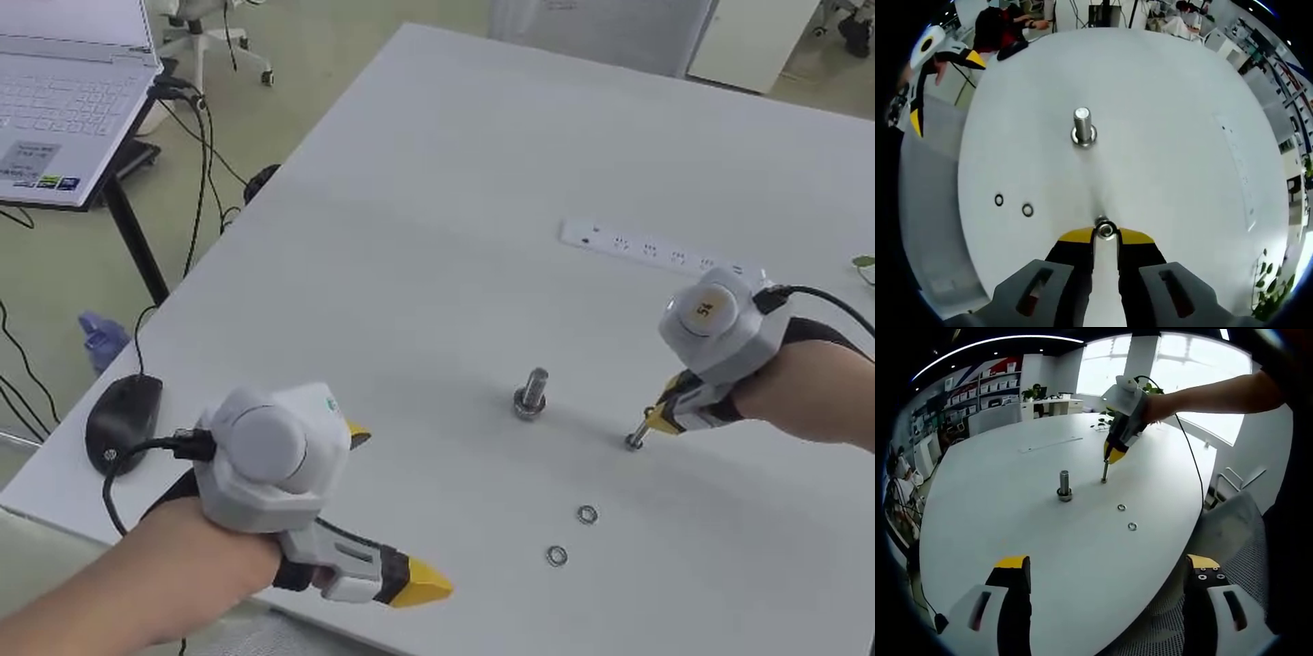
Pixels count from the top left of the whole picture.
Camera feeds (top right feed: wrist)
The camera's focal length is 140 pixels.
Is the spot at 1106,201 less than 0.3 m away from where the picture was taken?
Yes
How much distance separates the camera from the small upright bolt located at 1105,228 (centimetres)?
12.0 cm
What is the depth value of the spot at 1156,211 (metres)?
0.186 m
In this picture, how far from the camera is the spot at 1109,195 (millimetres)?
189 mm
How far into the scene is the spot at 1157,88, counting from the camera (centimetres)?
25.1 cm
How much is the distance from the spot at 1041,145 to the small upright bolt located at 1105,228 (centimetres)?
15.2 cm
